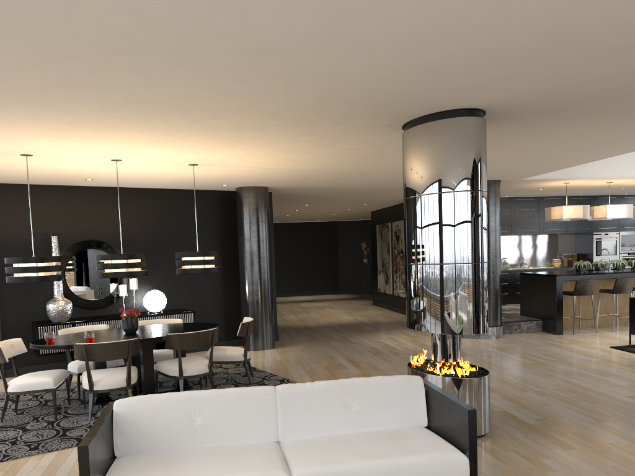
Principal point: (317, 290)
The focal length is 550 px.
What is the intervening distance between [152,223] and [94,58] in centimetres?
594

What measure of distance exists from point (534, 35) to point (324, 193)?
7617mm

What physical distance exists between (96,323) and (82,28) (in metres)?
5.84

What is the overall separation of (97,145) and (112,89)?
1.95 metres

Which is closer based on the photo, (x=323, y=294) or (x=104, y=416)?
(x=104, y=416)

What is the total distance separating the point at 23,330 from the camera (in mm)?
7866

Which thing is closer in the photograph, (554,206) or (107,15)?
(107,15)

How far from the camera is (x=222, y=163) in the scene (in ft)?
21.8

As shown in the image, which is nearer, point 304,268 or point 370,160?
point 370,160

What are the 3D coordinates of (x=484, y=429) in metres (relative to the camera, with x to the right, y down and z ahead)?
(1.41, 1.18, 4.63)

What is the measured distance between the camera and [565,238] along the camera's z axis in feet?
45.3

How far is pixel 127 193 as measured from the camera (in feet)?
28.1

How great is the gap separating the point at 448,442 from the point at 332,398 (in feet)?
2.42

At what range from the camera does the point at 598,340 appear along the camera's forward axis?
9018 millimetres

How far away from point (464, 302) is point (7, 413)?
488 centimetres

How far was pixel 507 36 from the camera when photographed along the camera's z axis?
2.93 meters

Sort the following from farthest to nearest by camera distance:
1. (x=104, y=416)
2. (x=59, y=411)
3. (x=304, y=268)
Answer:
(x=304, y=268) → (x=59, y=411) → (x=104, y=416)

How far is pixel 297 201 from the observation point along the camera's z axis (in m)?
12.0

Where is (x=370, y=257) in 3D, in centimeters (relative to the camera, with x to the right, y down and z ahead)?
(197, -122, 2035)

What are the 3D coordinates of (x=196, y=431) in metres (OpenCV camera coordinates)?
(-0.72, 0.84, 3.26)

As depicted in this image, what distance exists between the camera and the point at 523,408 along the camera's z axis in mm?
5450

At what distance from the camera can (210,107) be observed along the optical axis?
412 centimetres

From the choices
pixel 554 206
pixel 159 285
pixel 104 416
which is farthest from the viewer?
pixel 554 206
